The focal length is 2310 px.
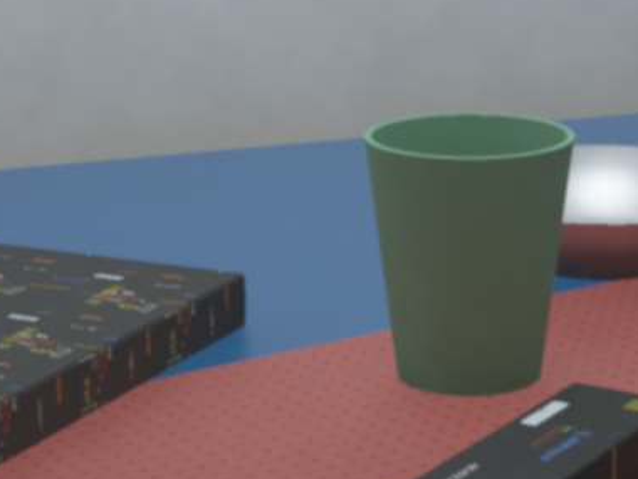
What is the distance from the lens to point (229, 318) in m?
1.079

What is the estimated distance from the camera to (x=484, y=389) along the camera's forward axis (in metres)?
0.988

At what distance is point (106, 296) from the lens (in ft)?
3.464

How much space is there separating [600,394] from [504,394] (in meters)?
0.123

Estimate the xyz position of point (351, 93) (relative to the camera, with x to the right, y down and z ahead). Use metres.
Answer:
(0.022, -0.097, 1.533)

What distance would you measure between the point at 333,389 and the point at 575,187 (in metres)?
0.301

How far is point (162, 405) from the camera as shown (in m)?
0.986

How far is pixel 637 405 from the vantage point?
0.858 metres

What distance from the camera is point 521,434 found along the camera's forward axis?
830 mm

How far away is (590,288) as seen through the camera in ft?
3.756

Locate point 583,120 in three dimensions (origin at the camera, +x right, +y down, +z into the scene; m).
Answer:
(0.176, -0.079, 1.532)

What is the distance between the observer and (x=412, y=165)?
95.8 centimetres
